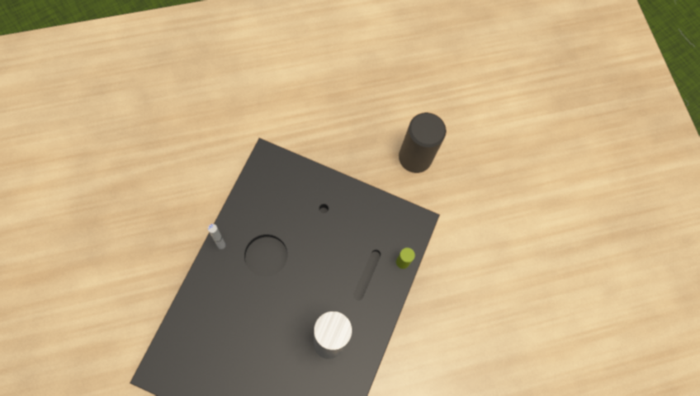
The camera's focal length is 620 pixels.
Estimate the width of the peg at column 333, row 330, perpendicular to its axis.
16 mm
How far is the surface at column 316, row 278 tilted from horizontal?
0 deg
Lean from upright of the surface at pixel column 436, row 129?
90 deg
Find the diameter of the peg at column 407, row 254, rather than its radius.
7 mm
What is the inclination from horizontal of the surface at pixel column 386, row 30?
0 deg
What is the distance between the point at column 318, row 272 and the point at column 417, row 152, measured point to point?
94 mm
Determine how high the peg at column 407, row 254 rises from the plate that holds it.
17 mm
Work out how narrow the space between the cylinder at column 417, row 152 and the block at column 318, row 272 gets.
33 mm
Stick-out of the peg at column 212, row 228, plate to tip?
33 mm
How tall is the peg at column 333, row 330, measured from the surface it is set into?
56 mm
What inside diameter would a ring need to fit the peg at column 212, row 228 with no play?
4 mm
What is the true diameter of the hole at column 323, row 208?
5 mm
